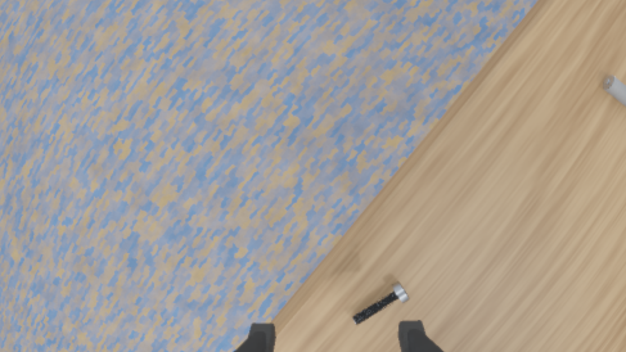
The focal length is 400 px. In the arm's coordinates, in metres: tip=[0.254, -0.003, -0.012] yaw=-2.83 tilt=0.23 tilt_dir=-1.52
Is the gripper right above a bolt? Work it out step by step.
Bolt: pixel (382, 303)
Spot straight below the gripper: (331, 295)
Offset right in the image ≈ 0.025 m
Offset up in the image ≈ -0.003 m
Image right, in the arm's axes = (cos(yaw), sin(yaw)) = (cos(-2.83), sin(-2.83)) = (-0.952, -0.307)
Image up, in the arm's axes = (-sin(yaw), cos(yaw)) = (0.307, -0.952)
Move = offset right × image right + offset up × image up = 0.025 × (-0.952, -0.307) + (-0.003) × (0.307, -0.952) = (-0.025, -0.005) m
Goal = tip + move = (0.254, -0.003) + (-0.025, -0.005) = (0.229, -0.008) m
Distance to move = √((-0.025)² + (-0.005)²) = 0.025 m
Lined up (within 0.02 m)? 0.025 ≥ 0.02, so no
